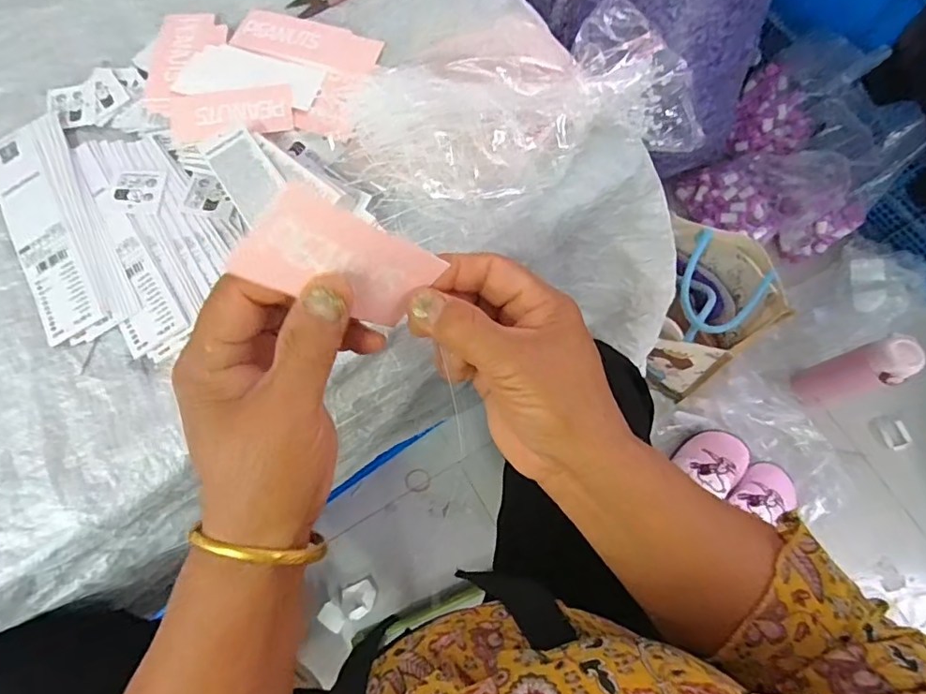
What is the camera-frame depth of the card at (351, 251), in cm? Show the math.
Edge pixels: (252, 226), (406, 311)
True size parallel to the image plane ≈ 7.4 cm
Apparent size = √((406 - 252)² + (311 - 226)²) = 176 px
Focal length ≈ 520 px
Depth = focal length · true size / apparent size = 520 · 7.4 / 176 = 21.9 cm
